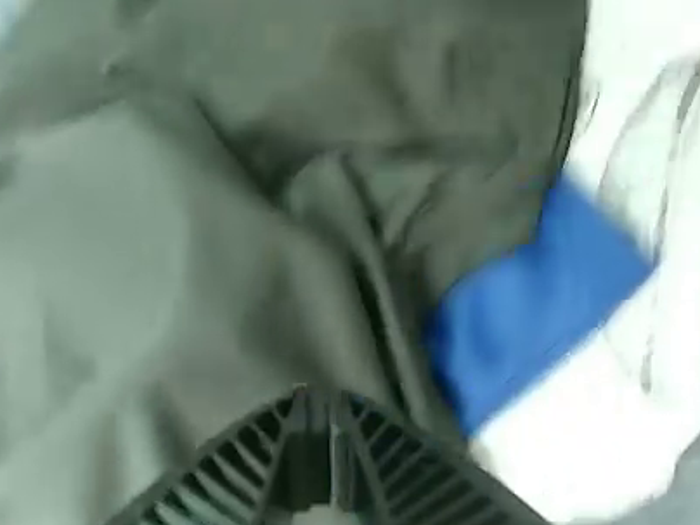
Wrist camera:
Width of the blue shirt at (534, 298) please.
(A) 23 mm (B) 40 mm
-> B
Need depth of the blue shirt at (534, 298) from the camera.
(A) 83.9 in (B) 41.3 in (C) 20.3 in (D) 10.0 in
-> D
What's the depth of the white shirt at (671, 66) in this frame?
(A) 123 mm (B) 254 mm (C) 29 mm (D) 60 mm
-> B
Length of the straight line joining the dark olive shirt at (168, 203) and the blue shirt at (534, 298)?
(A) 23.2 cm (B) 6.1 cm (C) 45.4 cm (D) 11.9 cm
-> D
